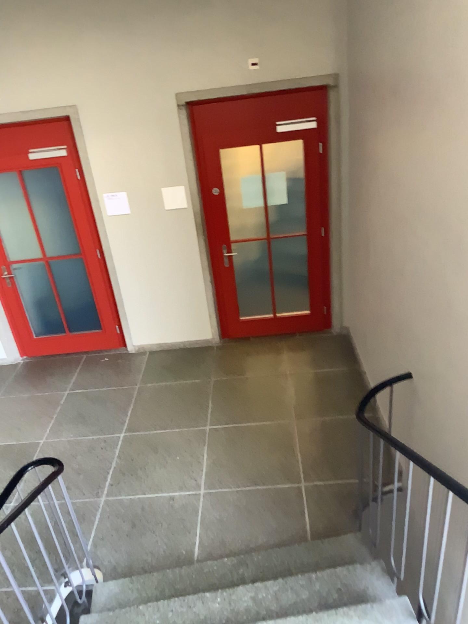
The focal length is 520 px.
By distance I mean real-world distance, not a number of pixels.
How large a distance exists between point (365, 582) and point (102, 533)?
1.76 metres

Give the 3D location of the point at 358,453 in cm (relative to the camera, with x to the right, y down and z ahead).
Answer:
(82, 95, 344)

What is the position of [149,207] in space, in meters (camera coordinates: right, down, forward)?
(-0.80, -0.96, 4.82)

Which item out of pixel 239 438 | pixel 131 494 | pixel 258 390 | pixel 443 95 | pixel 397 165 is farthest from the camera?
pixel 258 390

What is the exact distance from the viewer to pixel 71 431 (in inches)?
175

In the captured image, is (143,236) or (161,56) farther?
(143,236)

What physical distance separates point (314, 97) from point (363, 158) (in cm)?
88

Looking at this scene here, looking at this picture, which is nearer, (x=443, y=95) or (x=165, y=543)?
(x=443, y=95)

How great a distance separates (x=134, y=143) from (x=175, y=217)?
2.42ft

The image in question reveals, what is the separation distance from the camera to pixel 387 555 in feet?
9.43

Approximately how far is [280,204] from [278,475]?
2461 mm

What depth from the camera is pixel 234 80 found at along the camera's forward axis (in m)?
4.26

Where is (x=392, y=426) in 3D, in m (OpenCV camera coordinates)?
(1.07, 0.79, 3.50)

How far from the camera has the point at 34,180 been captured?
4781 millimetres

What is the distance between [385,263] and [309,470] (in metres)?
1.58

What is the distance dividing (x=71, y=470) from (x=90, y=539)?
0.72m

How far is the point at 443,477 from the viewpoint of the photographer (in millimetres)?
1978

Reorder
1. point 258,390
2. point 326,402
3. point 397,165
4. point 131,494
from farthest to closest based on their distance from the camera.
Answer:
1. point 258,390
2. point 326,402
3. point 131,494
4. point 397,165

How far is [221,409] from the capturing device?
14.9ft

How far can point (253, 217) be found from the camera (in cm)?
495

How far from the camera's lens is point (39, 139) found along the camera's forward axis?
459cm

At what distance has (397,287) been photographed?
10.7ft

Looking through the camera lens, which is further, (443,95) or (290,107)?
(290,107)
